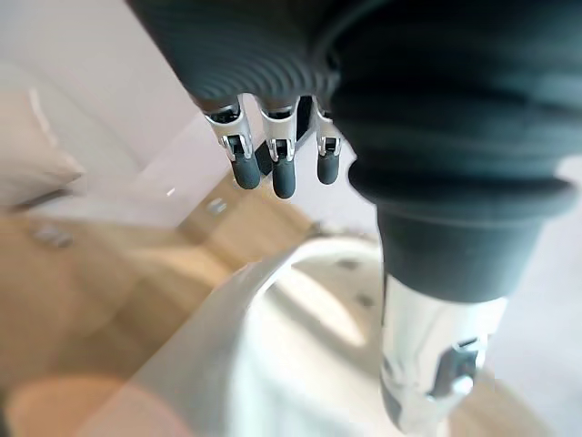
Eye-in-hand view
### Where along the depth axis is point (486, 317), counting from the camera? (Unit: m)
Around 0.075 m.

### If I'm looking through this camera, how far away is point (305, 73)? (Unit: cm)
It's roughly 6.5 cm from the lens.

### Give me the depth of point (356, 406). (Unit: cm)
Around 15.4 cm.

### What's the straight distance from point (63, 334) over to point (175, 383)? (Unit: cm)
roughly 7.0 cm

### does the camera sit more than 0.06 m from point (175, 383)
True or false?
True.

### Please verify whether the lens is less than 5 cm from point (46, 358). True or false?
False.

